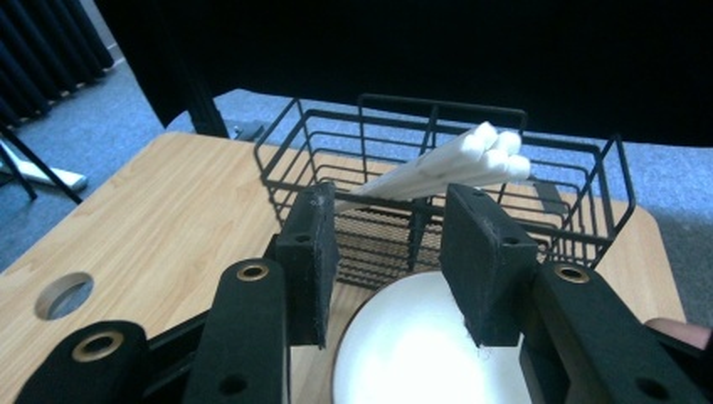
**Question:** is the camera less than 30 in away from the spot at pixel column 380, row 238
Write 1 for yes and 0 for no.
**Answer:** 1

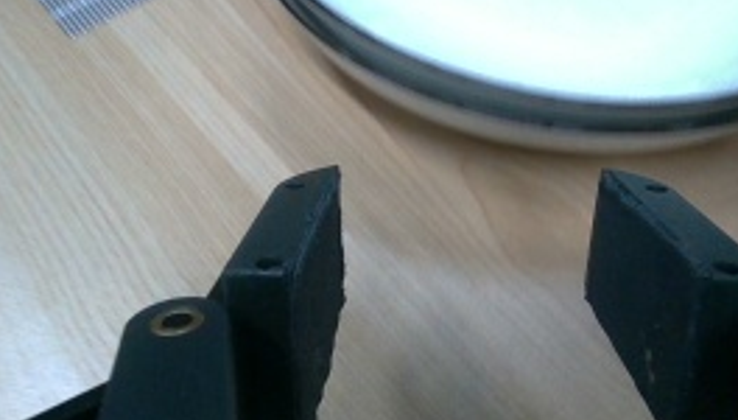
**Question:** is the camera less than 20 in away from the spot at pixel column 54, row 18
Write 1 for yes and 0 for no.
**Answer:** 1

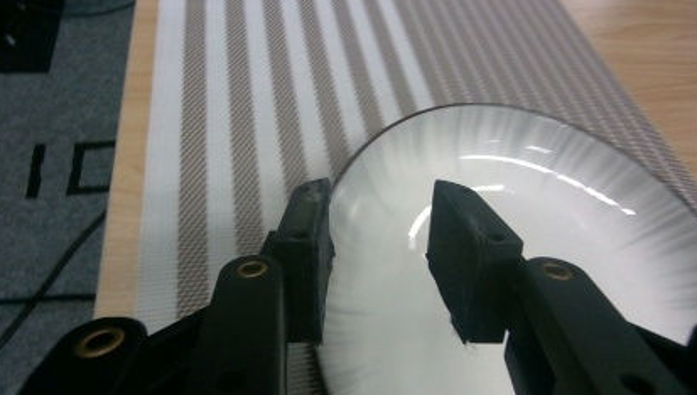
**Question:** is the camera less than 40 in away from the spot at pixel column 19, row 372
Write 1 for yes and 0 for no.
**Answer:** 1

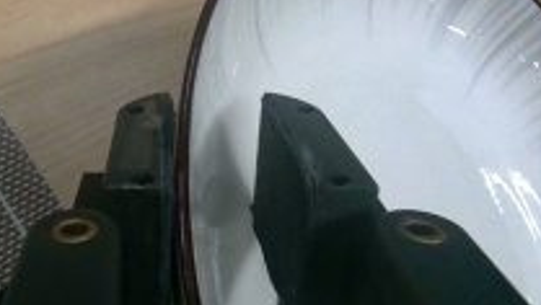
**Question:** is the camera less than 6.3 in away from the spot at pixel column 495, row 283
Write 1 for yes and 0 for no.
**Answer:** 1

